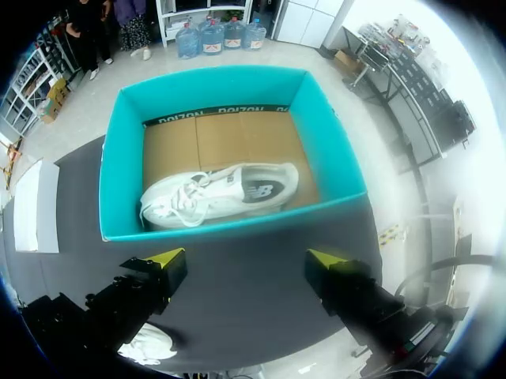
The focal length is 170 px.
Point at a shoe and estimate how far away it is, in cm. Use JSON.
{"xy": [186, 199], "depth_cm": 25.3}
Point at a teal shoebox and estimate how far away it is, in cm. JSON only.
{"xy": [225, 88], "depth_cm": 30.8}
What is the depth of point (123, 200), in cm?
22.8
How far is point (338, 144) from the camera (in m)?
0.269
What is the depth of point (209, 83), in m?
0.282
